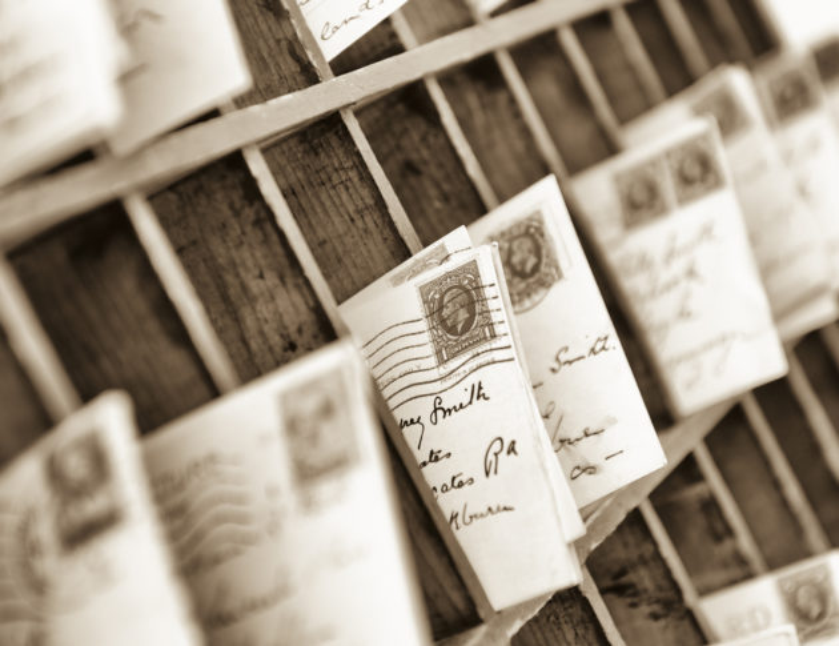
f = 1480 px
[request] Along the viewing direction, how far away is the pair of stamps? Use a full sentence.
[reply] The distance between the lens and the pair of stamps is 47.4 cm.
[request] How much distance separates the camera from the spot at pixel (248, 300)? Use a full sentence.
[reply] The spot at pixel (248, 300) lies at roughly 38.7 cm from the camera.
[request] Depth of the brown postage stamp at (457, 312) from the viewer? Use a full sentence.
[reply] The picture puts the brown postage stamp at (457, 312) at a depth of 38.8 cm.
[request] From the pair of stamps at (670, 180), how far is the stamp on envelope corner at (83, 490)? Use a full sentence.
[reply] The estimated distance from the stamp on envelope corner at (83, 490) to the pair of stamps at (670, 180) is 23.4 cm.
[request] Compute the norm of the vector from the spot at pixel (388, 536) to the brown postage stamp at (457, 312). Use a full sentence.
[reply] The brown postage stamp at (457, 312) lies at a distance from the spot at pixel (388, 536) of about 8.2 cm.
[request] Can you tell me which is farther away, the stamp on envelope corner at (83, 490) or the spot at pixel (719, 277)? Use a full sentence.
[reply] Of the stamp on envelope corner at (83, 490) and the spot at pixel (719, 277), the one sitting further away is the spot at pixel (719, 277).
